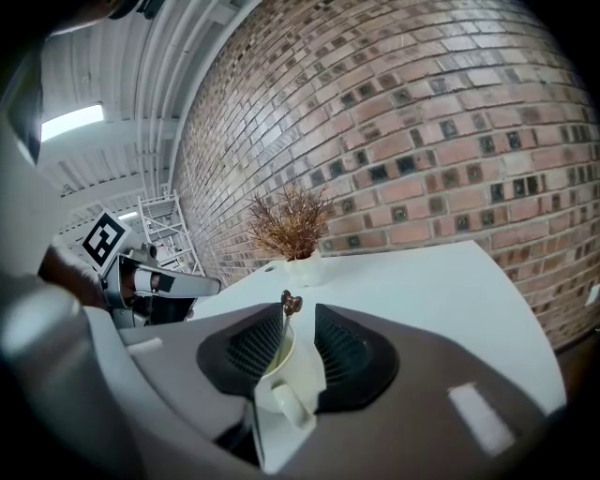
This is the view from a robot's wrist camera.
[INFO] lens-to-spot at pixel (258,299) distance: 39 cm.
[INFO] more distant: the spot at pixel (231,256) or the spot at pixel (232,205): The spot at pixel (231,256).
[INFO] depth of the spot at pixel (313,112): 38 cm.
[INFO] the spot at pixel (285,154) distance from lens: 49 cm.
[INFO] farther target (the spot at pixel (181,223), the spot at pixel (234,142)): The spot at pixel (181,223).
